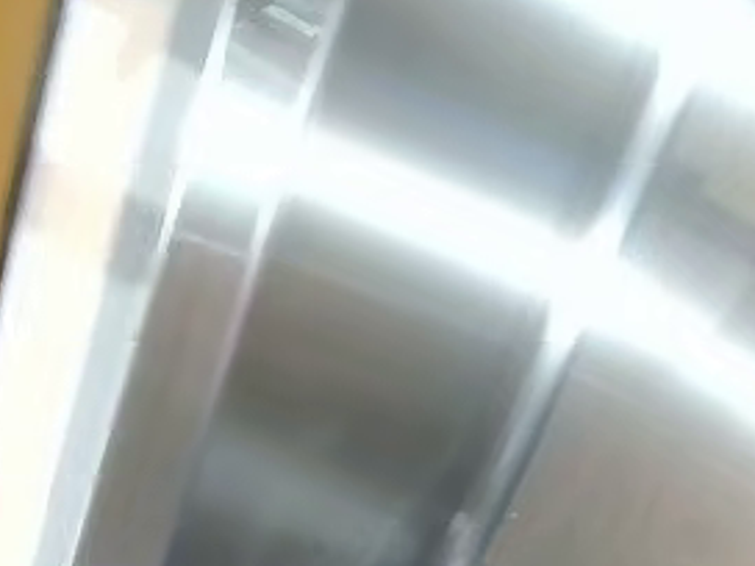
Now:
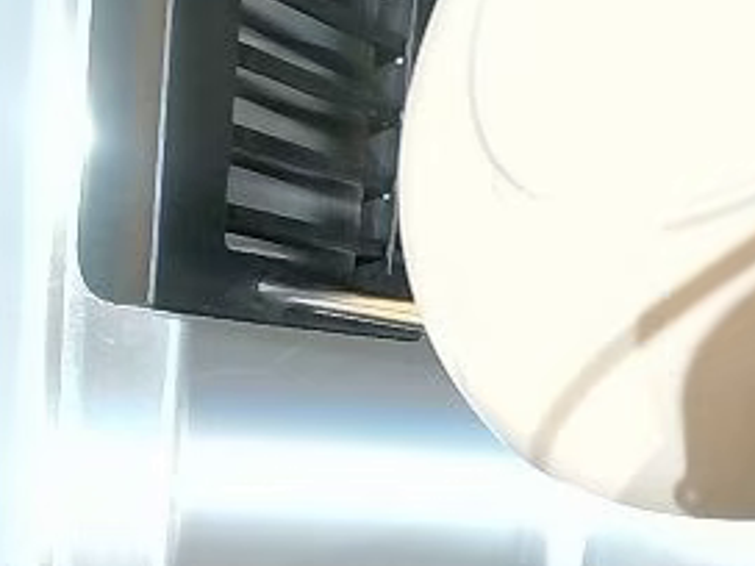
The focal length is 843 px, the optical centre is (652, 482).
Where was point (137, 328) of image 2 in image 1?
out of view
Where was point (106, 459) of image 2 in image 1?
out of view
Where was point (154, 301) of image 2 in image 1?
out of view
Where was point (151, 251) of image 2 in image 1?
out of view
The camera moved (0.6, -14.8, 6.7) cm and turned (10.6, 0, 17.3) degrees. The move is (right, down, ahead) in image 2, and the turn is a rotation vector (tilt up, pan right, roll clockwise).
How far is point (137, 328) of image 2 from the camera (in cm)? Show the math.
Match in image 1: out of view, so can't triangulate
Depth by eye ~ 22.3 cm
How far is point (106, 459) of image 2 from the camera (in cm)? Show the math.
Match in image 1: out of view, so can't triangulate
Depth by eye ~ 23.4 cm
